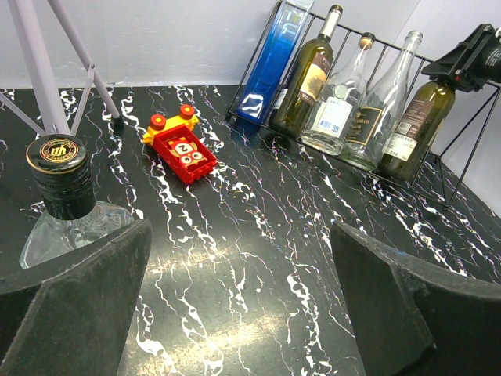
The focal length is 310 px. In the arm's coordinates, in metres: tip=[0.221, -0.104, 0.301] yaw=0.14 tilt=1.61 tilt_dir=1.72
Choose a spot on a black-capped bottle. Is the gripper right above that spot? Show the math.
Black-capped bottle: at (63, 176)
Going straight down, the gripper lands at: (179, 365)
Offset right in the image: about -0.096 m
Offset up in the image: about 0.030 m
Image right, in the arm's axes = (cos(yaw), sin(yaw)) = (cos(0.14), sin(0.14)) = (0.990, 0.140)
Image up, in the arm's axes = (-sin(yaw), cos(yaw)) = (-0.140, 0.990)
Move = offset right * image right + offset up * image up = -0.096 * (0.990, 0.140) + 0.030 * (-0.140, 0.990) = (-0.099, 0.016) m
Goal = tip + move = (0.221, -0.104) + (-0.099, 0.016) = (0.122, -0.088) m
Length of the move = sqrt((-0.099)^2 + 0.016^2) = 0.100 m
Lined up (within 0.02 m)? 0.100 >= 0.02, so no
